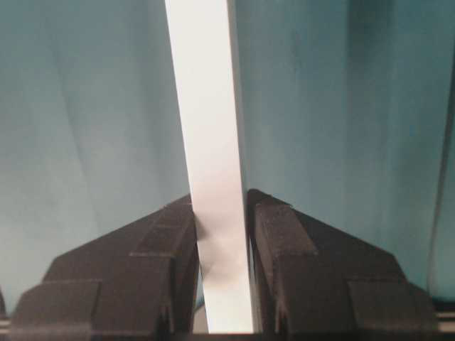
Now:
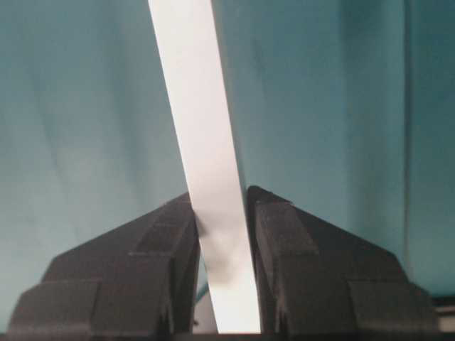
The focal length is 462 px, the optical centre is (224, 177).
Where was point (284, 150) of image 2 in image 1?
[317, 168]
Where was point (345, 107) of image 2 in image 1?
[382, 128]
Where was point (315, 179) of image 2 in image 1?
[346, 198]
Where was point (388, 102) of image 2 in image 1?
[427, 125]
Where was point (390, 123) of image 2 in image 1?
[428, 146]
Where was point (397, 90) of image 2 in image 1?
[437, 114]
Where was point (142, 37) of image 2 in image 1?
hidden
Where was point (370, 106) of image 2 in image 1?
[409, 128]
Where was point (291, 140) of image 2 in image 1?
[325, 158]
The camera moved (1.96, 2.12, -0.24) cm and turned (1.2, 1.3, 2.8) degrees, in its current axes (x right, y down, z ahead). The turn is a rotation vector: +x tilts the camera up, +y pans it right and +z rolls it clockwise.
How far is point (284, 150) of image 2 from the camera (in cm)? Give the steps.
Match in image 1: (317, 168)
Lens distortion: small
With the camera's turn undone = (317, 168) rotated by (-1.2, -1.3, -2.8) degrees = (306, 173)
Disparity in y = 173 - 150 = 23 px
Pixels from centre = 173 - 177 = -4 px
Depth = (focal length * move down - pixels from centre * move ahead) / disparity = (462 * 2.12 - (-4) * (-0.24)) / 23 = (979.44 - 0.96) / 23 = 978.48 / 23 = 42.5 cm
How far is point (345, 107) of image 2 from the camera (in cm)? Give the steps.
Match in image 1: (382, 128)
Lens distortion: small
With the camera's turn undone = (382, 128) rotated by (-1.2, -1.3, -2.8) degrees = (368, 131)
Disparity in y = 131 - 107 = 24 px
Pixels from centre = 131 - 177 = -46 px
Depth = (focal length * move down - pixels from centre * move ahead) / disparity = (462 * 2.12 - (-46) * (-0.24)) / 24 = (979.44 - 11.04) / 24 = 968.4 / 24 = 40.4 cm
